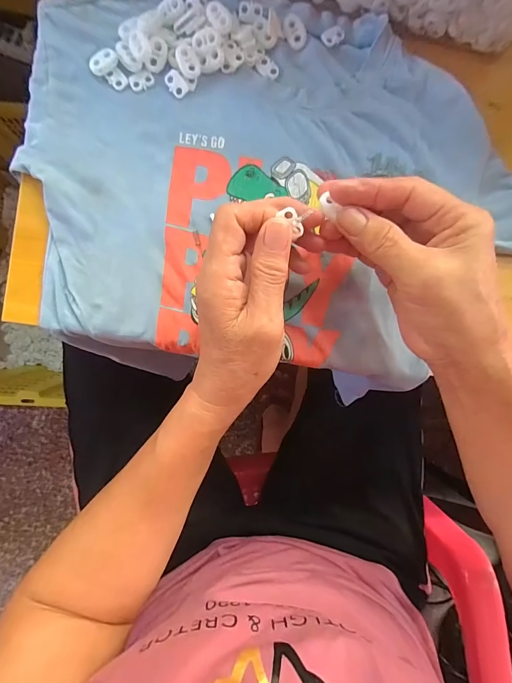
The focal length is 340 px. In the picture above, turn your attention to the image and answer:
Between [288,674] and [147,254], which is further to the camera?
[147,254]

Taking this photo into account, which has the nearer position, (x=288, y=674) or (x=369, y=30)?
(x=288, y=674)

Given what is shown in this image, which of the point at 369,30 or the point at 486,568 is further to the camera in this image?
the point at 486,568

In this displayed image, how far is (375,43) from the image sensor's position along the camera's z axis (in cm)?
26.9

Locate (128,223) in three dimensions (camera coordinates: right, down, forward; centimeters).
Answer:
(-9.9, -9.2, 26.7)

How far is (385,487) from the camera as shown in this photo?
40.0 centimetres

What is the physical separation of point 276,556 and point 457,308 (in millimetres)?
295

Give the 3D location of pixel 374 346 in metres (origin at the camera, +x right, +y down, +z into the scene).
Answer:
(0.096, 0.004, 0.275)

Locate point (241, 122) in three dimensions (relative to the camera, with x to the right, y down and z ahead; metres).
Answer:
(-0.011, -0.174, 0.272)

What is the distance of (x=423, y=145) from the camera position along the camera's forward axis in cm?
27.9

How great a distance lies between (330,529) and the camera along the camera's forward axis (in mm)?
403

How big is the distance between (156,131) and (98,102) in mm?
48

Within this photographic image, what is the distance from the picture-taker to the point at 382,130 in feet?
0.909

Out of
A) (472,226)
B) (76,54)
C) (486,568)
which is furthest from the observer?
(486,568)

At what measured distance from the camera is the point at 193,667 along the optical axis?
203 mm

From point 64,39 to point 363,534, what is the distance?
1.772 ft

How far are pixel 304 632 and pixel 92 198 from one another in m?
0.340

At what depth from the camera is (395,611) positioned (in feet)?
1.125

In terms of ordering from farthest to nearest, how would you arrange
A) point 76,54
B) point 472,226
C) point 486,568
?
point 486,568
point 76,54
point 472,226

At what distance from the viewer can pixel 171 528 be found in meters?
0.277

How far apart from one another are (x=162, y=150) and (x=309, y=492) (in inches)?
15.75

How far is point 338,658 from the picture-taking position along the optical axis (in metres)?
0.205
